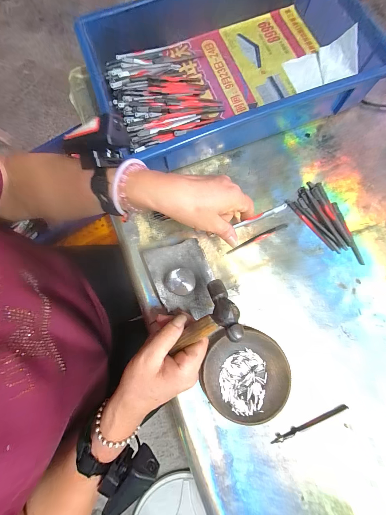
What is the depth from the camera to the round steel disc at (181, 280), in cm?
27.5
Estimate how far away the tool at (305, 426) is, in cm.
27.4
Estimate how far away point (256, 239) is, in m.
0.326
